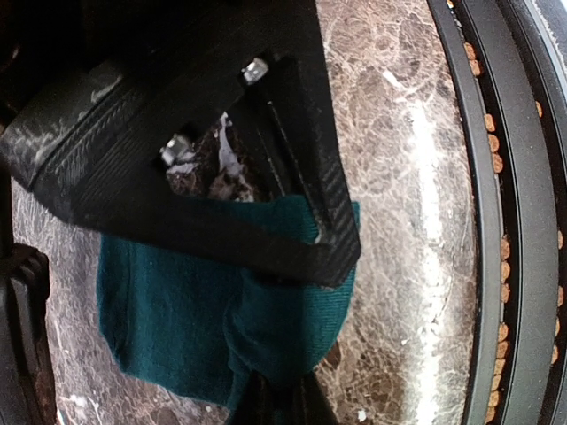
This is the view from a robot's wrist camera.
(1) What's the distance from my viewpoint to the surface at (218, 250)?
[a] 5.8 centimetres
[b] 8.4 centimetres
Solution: [a] 5.8 centimetres
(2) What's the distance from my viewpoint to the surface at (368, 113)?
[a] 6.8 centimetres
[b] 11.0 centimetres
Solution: [b] 11.0 centimetres
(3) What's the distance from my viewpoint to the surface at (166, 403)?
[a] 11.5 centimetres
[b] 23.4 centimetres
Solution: [a] 11.5 centimetres
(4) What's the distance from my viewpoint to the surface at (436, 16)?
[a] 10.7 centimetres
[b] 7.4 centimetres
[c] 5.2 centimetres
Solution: [a] 10.7 centimetres
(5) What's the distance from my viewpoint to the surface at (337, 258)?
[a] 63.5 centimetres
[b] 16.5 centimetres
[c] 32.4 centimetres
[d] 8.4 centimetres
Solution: [d] 8.4 centimetres
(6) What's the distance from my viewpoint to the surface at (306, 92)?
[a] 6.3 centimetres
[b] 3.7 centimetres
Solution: [a] 6.3 centimetres
